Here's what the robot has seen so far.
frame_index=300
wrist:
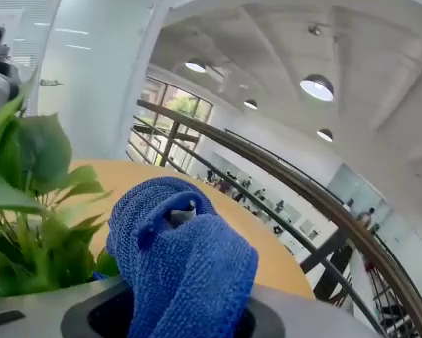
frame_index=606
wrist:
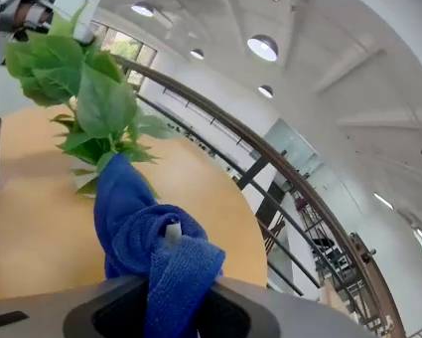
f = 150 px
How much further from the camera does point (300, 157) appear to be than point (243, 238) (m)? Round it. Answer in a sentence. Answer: Point (300, 157) sits deeper in the scene than point (243, 238), by 5.9 m.
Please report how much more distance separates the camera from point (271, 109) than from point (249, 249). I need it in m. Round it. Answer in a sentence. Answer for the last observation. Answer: The front-to-back separation from point (249, 249) back to point (271, 109) is 5.6 m.
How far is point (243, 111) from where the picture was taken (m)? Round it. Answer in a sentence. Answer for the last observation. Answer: The depth of point (243, 111) is 6.3 m.
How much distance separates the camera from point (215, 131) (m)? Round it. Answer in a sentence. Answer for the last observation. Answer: Point (215, 131) has a depth from the camera of 7.0 m.
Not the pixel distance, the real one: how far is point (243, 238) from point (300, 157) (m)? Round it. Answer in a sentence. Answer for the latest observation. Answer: Point (300, 157) lies at a distance from point (243, 238) of about 7.1 m.
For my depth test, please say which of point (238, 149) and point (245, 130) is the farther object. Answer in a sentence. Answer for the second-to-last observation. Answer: Between point (238, 149) and point (245, 130), the object deeper in the scene is point (245, 130).
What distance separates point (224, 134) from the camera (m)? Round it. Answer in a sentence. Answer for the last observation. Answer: Point (224, 134) lies at roughly 6.9 m from the camera.
